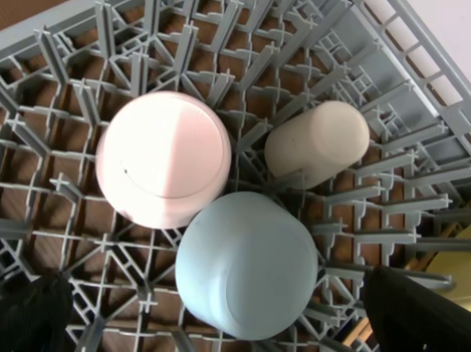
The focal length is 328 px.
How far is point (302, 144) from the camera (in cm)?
28.8
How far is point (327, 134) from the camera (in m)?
0.28
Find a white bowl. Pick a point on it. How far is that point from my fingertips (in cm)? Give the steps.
Where the fingertips would meet: at (209, 287), depth ≈ 9.5 cm
White bowl: at (162, 158), depth ≈ 24.8 cm
Ahead = object depth - fingertip depth = 24.8 - 9.5 = 15.3 cm
Right of the fingertips ≈ -3.7 cm
Down from the fingertips ≈ -4.4 cm
Distance = sqrt(ahead^2 + right^2 + down^2) = sqrt(15.3^2 + (-3.7)^2 + (-4.4)^2) = 16.3 cm
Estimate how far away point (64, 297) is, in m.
0.09
